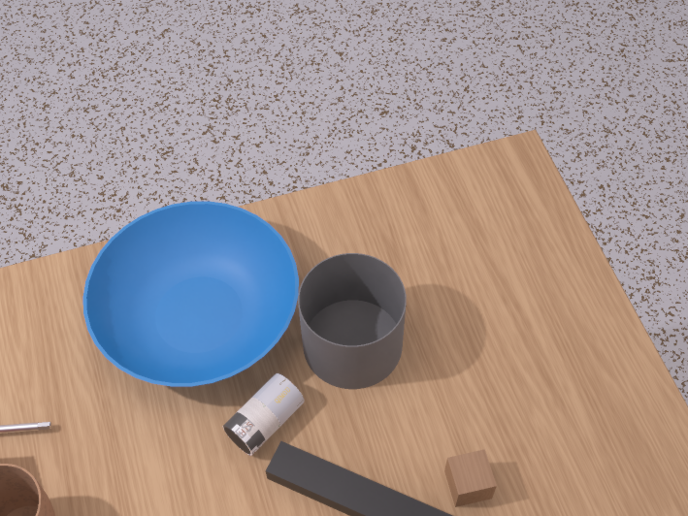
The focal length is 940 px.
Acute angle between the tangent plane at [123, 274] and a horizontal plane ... 48°
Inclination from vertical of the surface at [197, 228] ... 39°
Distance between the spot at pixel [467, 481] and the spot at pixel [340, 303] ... 0.200 metres
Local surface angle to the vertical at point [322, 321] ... 90°
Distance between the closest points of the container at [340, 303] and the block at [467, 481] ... 0.093 metres
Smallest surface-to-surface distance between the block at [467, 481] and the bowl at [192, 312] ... 0.163 metres
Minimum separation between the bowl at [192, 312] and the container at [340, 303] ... 0.005 metres
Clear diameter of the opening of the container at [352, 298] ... 0.084 metres
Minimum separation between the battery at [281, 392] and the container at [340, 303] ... 0.027 metres
